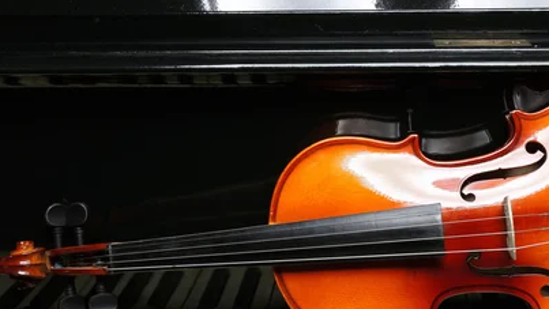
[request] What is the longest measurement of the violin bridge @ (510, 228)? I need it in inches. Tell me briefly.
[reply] It's about 1.8 inches long.
